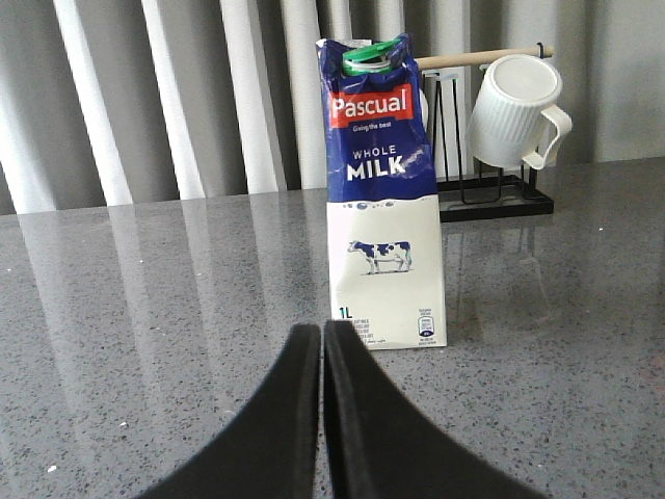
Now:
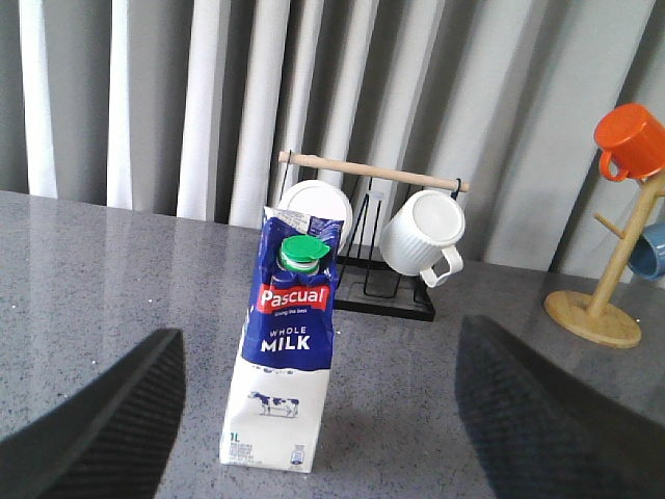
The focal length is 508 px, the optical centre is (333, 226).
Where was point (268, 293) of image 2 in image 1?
[339, 101]
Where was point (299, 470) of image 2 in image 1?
[432, 344]
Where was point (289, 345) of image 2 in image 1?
[380, 171]
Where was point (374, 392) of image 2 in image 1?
[503, 274]
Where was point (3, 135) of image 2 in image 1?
[74, 156]
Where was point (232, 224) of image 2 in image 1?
[305, 187]
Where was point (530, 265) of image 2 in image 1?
[652, 153]
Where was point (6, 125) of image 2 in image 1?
[75, 145]
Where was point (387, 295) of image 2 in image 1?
[490, 200]
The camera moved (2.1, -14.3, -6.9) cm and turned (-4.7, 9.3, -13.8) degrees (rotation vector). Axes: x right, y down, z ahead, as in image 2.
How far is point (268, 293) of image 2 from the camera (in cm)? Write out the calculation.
In image 1: (339, 101)
Lens distortion: small
Corrected for the turn = (339, 101) rotated by (4.7, -9.3, 13.8) degrees = (292, 50)
Shift in y = 50 − 293 = -243 px
Pixels from centre = 50 − 226 = -176 px
Depth = (focal length × move down − pixels from centre × move ahead) / shift = (508 × (-14.3) − (-176) × (-6.9)) / (-243) = (-7264.4 − 1214.4) / (-243) = -8478.8 / (-243) = 34.9 cm
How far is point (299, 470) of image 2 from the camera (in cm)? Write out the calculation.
In image 1: (432, 344)
Lens distortion: small
Corrected for the turn = (432, 344) rotated by (4.7, -9.3, 13.8) degrees = (323, 310)
Shift in y = 310 − 470 = -160 px
Pixels from centre = 310 − 226 = 84 px
Depth = (focal length × move down − pixels from centre × move ahead) / shift = (508 × (-14.3) − 84 × (-6.9)) / (-160) = (-7264.4 − (-579.6)) / (-160) = -6684.8 / (-160) = 41.8 cm
